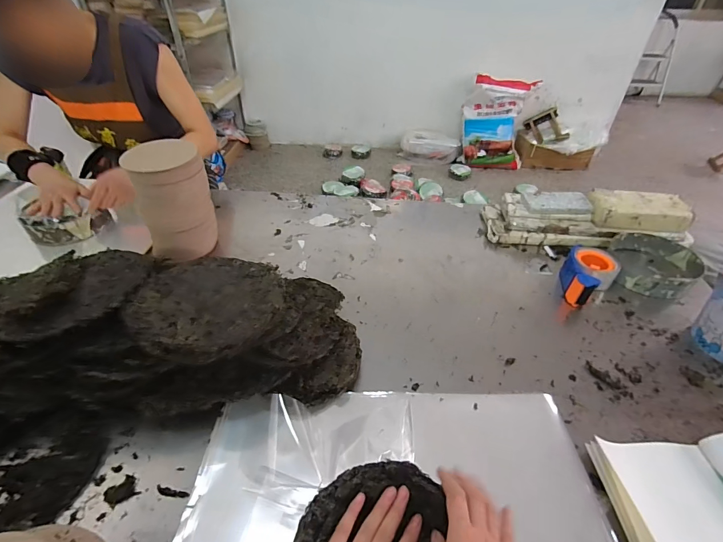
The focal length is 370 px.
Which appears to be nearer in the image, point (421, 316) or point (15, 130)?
point (421, 316)

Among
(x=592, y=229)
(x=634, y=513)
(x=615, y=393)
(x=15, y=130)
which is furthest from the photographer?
(x=15, y=130)

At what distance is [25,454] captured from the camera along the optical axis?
0.517 meters

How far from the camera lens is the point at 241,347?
1.596 ft

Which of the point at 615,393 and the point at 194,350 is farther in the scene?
the point at 615,393

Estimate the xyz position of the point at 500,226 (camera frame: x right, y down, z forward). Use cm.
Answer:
(34.9, -11.3, 91.9)

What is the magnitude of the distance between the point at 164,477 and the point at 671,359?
83.9cm

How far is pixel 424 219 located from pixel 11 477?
0.913 meters

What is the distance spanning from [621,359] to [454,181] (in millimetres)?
2324

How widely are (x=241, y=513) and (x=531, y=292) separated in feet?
2.151

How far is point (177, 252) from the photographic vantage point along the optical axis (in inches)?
33.48

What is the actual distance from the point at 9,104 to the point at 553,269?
4.737 feet

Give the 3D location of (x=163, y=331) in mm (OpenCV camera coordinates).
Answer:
(-249, 75, 459)

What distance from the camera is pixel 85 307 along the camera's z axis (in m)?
0.491

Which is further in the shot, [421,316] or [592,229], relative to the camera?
[592,229]

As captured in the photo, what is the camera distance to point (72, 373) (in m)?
0.483

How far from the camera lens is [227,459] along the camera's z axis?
48.7 centimetres

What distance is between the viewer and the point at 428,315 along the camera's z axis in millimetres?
726

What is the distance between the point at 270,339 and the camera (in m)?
0.524

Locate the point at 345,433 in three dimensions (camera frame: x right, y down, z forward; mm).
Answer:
(-22, 225, 506)

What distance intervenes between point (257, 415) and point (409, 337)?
298 millimetres

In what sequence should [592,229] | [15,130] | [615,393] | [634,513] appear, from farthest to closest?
[15,130] → [592,229] → [615,393] → [634,513]

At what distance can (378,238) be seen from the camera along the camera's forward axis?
3.003 feet
